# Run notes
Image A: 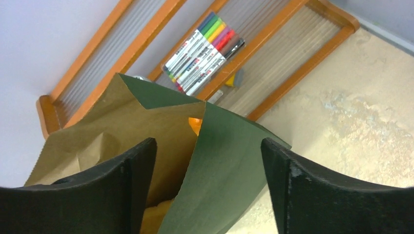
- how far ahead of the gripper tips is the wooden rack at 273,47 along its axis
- about 0.360 m
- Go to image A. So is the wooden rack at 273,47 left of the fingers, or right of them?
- right
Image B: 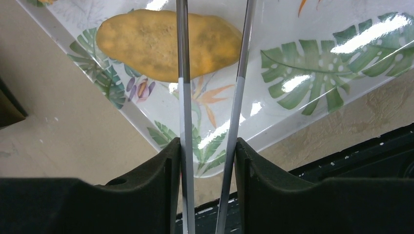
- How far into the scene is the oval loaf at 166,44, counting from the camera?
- about 0.175 m
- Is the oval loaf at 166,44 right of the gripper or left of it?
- left
